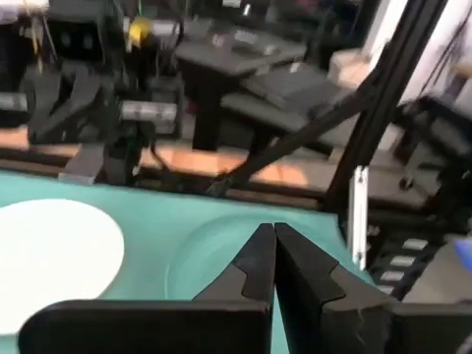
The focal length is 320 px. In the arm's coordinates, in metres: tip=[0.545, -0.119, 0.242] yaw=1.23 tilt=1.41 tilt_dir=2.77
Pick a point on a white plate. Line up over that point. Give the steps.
White plate: at (23, 261)
Spot straight below the gripper: below the image
Error right in the image ≈ -0.210 m
Error up in the image ≈ 0.174 m
Image right, in the arm's axes = (cos(yaw), sin(yaw)) = (cos(1.23), sin(1.23)) = (0.334, 0.942)
Image up, in the arm's axes = (-sin(yaw), cos(yaw)) = (-0.942, 0.334)
Move = error right × image right + error up × image up = -0.210 × (0.334, 0.942) + 0.174 × (-0.942, 0.334) = (-0.234, -0.140) m
New position = tip + move = (0.545, -0.119) + (-0.234, -0.140) = (0.311, -0.259) m
Length of the move = √((-0.234)² + (-0.140)²) = 0.273 m
Lined up before moving (within 0.02 m)? 0.273 ≥ 0.02, so no
